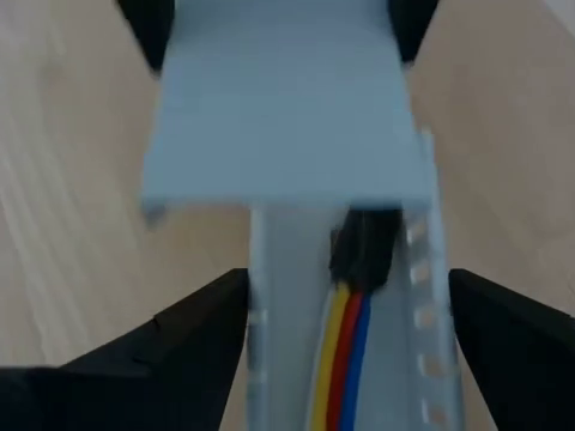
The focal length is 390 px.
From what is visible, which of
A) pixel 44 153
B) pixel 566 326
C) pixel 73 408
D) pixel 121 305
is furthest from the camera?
pixel 44 153

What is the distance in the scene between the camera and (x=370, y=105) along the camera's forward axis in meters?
0.079

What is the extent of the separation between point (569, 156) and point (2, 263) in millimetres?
231

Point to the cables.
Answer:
(350, 341)

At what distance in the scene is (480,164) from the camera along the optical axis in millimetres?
155

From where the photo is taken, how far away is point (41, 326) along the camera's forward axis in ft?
0.478

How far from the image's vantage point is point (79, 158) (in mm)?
167

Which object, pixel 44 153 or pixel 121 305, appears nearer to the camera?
pixel 121 305

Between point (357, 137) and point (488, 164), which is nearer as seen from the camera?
point (357, 137)

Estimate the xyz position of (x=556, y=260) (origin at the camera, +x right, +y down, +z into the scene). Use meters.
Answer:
(0.104, 0.017, 0.140)

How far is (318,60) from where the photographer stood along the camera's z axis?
0.086 metres

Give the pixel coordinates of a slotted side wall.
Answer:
(259, 347)

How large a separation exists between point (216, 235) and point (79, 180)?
0.062m

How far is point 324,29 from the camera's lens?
9.1 cm

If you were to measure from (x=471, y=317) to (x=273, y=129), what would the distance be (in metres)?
0.065

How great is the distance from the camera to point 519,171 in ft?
0.502

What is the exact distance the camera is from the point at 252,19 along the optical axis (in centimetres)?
9.2

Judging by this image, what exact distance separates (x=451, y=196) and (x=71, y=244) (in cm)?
15.0

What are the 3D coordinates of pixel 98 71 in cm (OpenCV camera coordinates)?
(-8.4, -6.5, 18.1)
